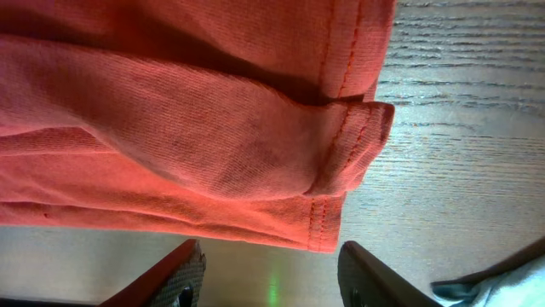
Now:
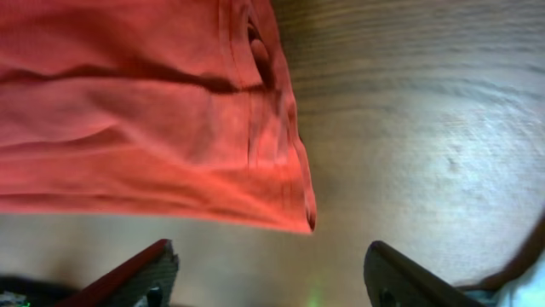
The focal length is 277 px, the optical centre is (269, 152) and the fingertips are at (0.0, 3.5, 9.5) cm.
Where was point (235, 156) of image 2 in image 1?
[294, 188]
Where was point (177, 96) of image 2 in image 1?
[216, 95]
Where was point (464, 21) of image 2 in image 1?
out of view
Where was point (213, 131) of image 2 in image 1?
[270, 152]
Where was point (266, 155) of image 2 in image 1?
[338, 189]
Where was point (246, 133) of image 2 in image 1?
[321, 159]
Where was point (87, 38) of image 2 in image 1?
out of view
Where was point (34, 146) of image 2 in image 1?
out of view
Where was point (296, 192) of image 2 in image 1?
[331, 212]
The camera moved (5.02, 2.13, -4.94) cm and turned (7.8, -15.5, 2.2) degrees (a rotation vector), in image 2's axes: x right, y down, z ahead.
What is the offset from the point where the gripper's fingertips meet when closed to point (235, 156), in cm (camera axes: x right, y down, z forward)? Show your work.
In image 1: (294, 188)
Lens distortion: small
Corrected for the turn = (294, 188) rotated by (-7.8, 15.5, -2.2) degrees = (378, 229)
Disparity in x = 378 - 235 = 143 px
Pixels from centre = 378 - 269 = 109 px
Depth = (focal length × move right - pixels from centre × move ahead) / disparity = (277 × 5.02 - 109 × (-4.94)) / 143 = (1390.54 - (-538.46)) / 143 = 1929 / 143 = 13.5 cm
Right of the camera = (x - centre x) × depth / focal length = (235 - 269) × 13.5 / 277 = -1.7 cm
Down from the camera = (y - centre y) × depth / focal length = (156 - 152) × 13.5 / 277 = 0.2 cm
From the fingertips = (right, down, depth) - fingertips = (-1.7, 0.2, 13.5) - (0.0, 3.5, 9.5) = (-1.7, -3.3, 4.0) cm
If I closed now, would that point be between the fingertips? no
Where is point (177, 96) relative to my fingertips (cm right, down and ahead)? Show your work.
In image 1: (216, 95)
Lens distortion: small
Corrected for the turn = (216, 95) rotated by (-7.8, 15.5, -2.2) degrees = (291, 135)
Disparity in x = 291 - 177 = 114 px
Pixels from centre = 291 - 269 = 22 px
Depth = (focal length × move right - pixels from centre × move ahead) / disparity = (277 × 5.02 - 22 × (-4.94)) / 114 = (1390.54 - (-108.68)) / 114 = 1499.22 / 114 = 13.2 cm
Right of the camera = (x - centre x) × depth / focal length = (177 - 269) × 13.2 / 277 = -4.4 cm
Down from the camera = (y - centre y) × depth / focal length = (96 - 152) × 13.2 / 277 = -2.7 cm
From the fingertips = (right, down, depth) - fingertips = (-4.4, -2.7, 13.2) - (0.0, 3.5, 9.5) = (-4.4, -6.2, 3.7) cm
If I closed now, would that point be between the fingertips? no
